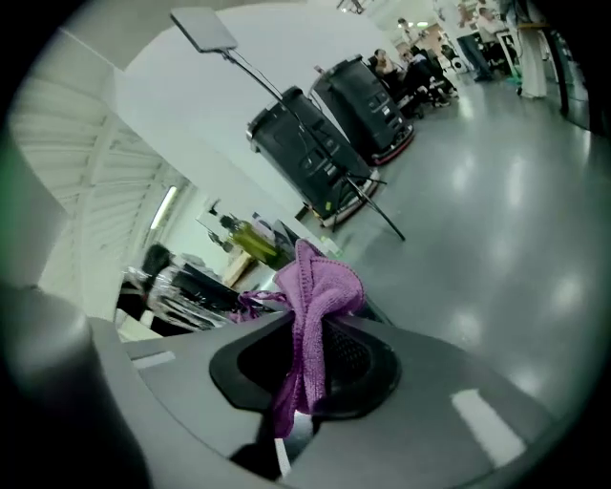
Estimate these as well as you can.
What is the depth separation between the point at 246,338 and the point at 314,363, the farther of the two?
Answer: approx. 20 mm
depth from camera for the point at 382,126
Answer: approx. 1066 mm
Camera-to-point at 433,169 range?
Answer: approx. 830 mm
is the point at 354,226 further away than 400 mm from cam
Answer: yes
